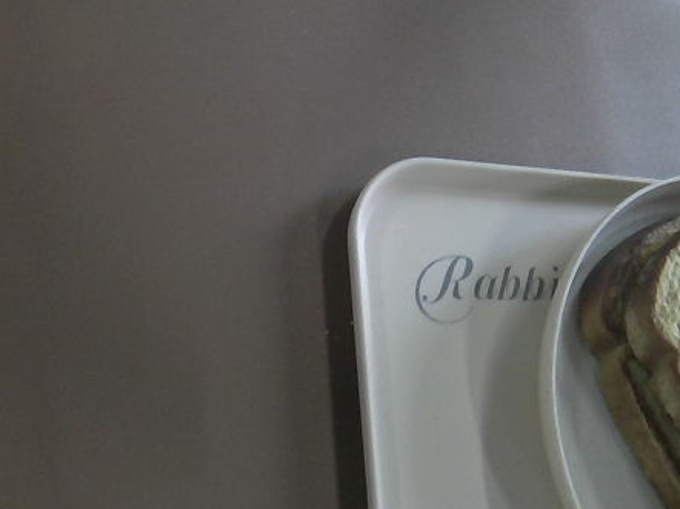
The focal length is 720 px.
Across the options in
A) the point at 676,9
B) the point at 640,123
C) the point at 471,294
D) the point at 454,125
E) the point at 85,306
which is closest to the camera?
the point at 85,306

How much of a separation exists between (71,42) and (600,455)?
0.25 meters

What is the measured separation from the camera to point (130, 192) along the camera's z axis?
24.4 centimetres

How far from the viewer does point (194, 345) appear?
0.777 ft

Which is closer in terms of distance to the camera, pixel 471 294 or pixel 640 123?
pixel 471 294

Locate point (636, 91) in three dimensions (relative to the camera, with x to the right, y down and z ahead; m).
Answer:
(0.139, -0.077, 0.345)

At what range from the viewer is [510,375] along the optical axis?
10.82 inches

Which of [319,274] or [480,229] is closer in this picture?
[319,274]

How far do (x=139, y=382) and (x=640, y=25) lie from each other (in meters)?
0.29

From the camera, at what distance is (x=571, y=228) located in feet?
1.00

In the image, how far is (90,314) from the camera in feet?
0.75

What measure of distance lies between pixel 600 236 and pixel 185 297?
0.559ft

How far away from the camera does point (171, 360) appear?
23.3 centimetres

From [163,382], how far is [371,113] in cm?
13.4

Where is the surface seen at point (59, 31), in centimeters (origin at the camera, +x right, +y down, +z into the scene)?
(-9.8, -7.8, 25.1)

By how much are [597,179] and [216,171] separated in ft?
0.53

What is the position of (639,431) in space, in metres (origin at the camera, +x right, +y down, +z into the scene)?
(0.114, 0.067, 0.273)

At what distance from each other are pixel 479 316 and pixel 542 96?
0.11 meters

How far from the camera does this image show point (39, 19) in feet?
0.82

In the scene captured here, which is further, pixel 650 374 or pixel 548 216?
pixel 548 216

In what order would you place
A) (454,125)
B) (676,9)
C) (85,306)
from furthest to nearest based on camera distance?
(676,9), (454,125), (85,306)

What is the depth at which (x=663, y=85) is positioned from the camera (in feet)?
1.16

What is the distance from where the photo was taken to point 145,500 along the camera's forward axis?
217 mm
